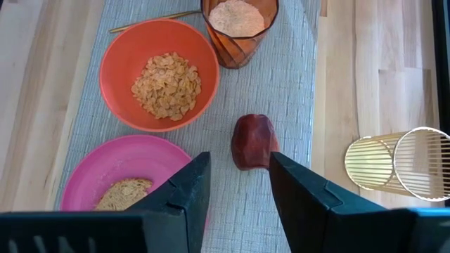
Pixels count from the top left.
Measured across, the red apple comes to 6.2 cm.
